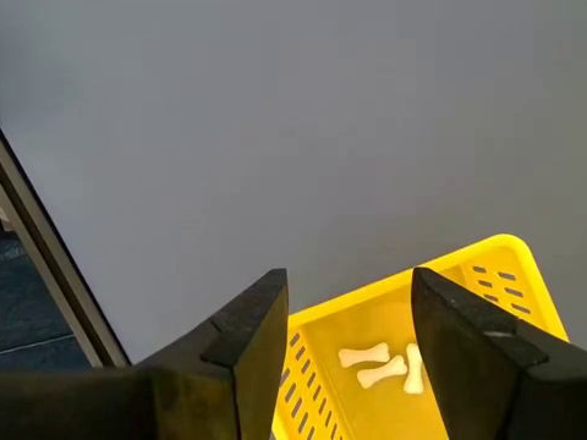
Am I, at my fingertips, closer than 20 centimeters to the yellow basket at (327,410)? Yes
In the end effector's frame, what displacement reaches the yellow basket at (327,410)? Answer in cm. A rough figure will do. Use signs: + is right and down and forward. [-1, 10, 6]
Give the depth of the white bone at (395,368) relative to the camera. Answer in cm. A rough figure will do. 20
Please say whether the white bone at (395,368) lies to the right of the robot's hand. Yes
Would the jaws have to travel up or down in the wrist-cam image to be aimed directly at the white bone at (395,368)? down
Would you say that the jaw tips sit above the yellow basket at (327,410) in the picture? Yes
